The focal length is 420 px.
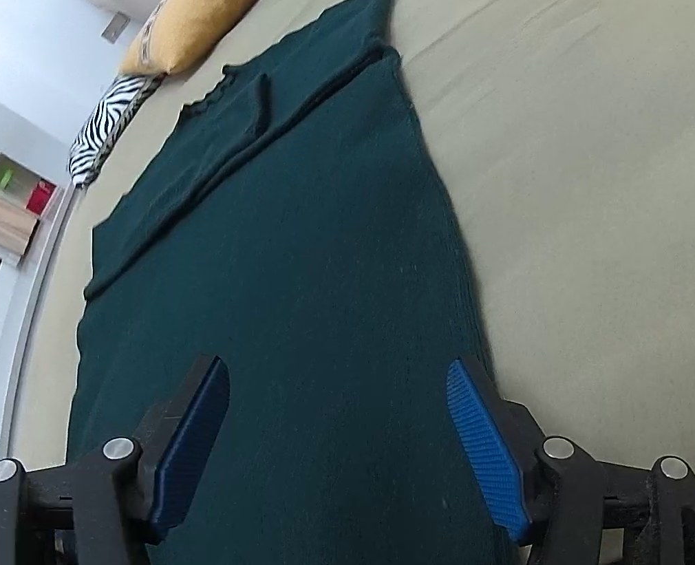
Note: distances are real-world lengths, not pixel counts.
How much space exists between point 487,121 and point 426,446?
0.172 metres

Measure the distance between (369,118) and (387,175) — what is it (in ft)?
0.194

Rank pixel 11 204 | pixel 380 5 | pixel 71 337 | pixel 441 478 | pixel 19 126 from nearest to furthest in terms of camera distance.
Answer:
1. pixel 441 478
2. pixel 380 5
3. pixel 71 337
4. pixel 19 126
5. pixel 11 204

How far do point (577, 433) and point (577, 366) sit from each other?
0.026 m

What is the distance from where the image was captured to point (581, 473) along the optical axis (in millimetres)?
66

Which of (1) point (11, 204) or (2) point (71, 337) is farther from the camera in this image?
(1) point (11, 204)

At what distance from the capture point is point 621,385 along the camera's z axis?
0.424ft

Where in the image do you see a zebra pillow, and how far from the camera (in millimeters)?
(108, 122), 907 millimeters

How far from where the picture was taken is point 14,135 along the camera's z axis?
179.7 cm

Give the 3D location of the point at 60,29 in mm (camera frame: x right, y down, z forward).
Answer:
(-1635, -1423, 1667)

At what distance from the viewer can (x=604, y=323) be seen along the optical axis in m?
0.142

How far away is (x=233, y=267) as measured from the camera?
317mm

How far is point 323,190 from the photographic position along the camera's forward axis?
0.931ft

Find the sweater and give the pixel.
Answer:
(281, 252)

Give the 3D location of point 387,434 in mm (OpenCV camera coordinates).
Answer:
(19, 69, 184)

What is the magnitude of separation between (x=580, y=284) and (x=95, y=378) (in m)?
0.479

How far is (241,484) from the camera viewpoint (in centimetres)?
22.6

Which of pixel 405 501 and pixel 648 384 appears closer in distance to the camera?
pixel 648 384

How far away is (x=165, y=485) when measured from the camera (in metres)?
0.065
